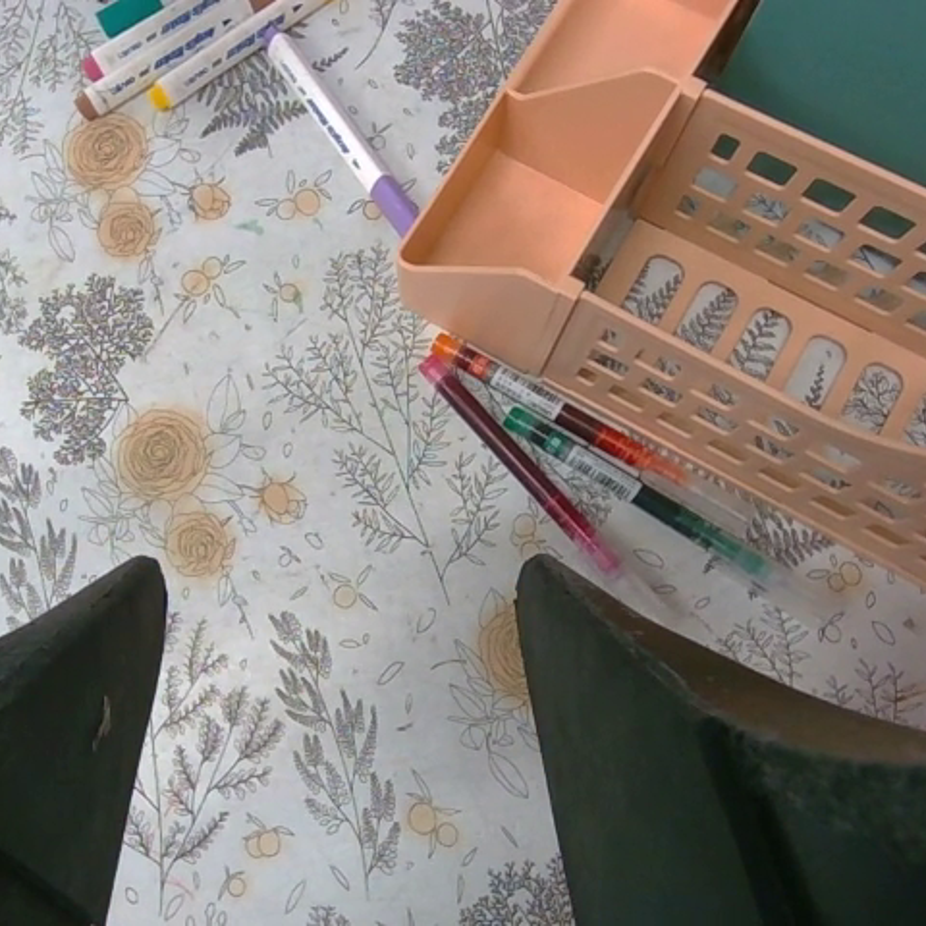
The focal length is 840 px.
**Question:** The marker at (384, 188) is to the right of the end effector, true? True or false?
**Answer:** true

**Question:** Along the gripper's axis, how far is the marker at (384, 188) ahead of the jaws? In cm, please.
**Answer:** approximately 23.9 centimetres

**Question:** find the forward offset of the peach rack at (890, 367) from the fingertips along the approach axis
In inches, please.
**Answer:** approximately 6.3 inches

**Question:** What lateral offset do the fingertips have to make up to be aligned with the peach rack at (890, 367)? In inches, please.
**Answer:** right 8.6 inches

